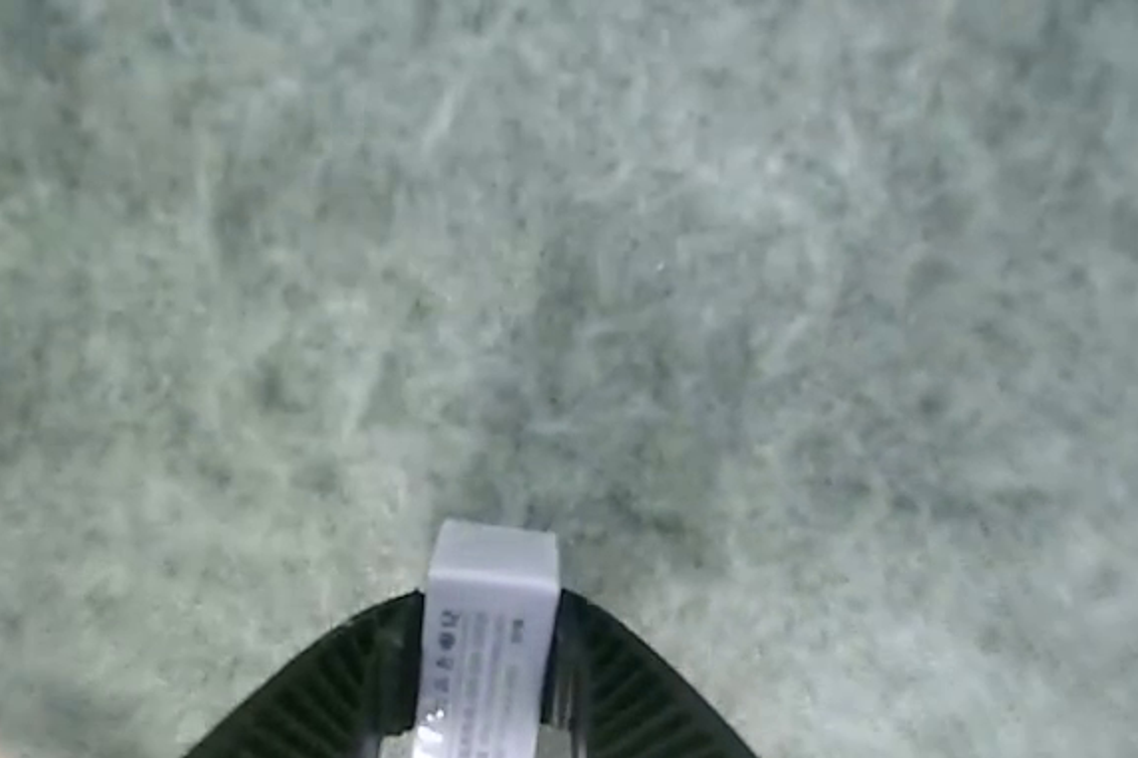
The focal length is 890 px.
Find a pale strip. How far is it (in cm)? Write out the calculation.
Position in the image: (468, 757)
Edges: (414, 735), (533, 750)
Size in pixels = √((533 - 414)² + (750 - 735)²) = 120 px
Real size ≈ 1.6 cm
Depth = focal length × real size / size in pixels = 890 × 1.6 / 120 = 11.9 cm
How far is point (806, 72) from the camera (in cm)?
10.9
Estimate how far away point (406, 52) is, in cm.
10.9
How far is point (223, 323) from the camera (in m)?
0.12
